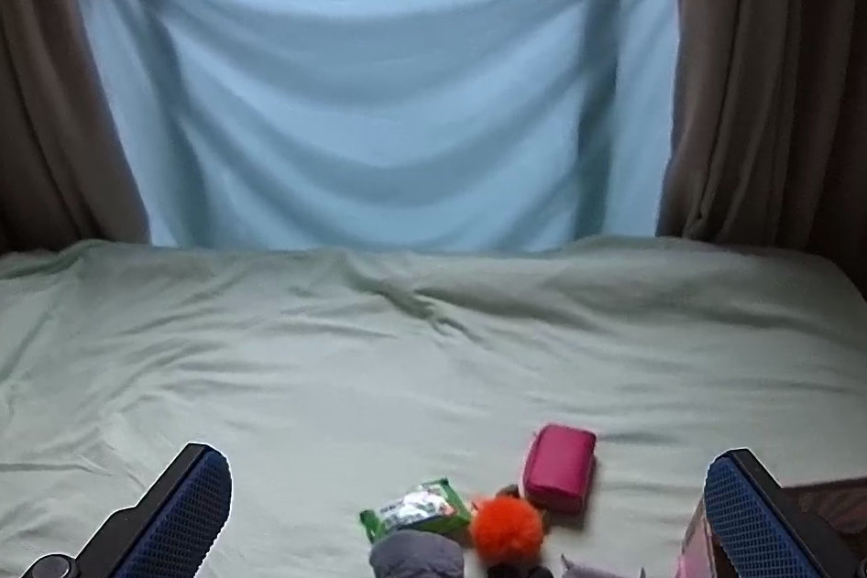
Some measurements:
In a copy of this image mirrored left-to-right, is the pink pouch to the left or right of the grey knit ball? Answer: left
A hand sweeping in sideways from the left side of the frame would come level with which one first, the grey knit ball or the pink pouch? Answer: the grey knit ball
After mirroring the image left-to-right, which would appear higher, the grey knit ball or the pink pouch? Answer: the pink pouch
